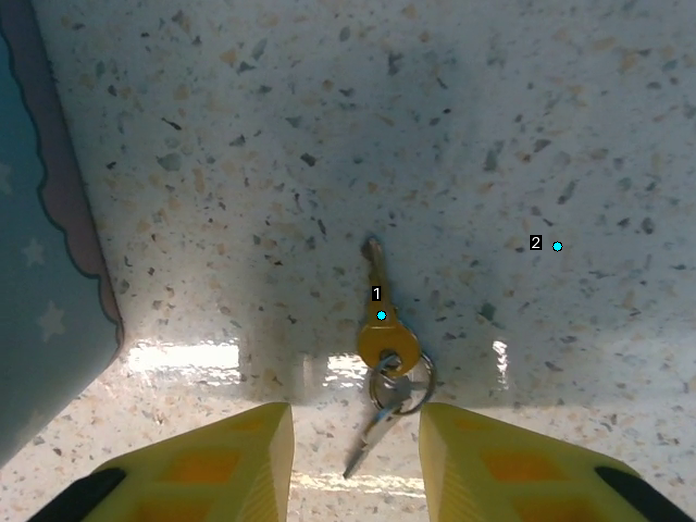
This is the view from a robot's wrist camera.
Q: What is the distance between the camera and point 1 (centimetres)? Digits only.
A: 9.0
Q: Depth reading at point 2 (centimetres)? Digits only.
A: 8.5
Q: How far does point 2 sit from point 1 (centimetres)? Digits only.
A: 3.8
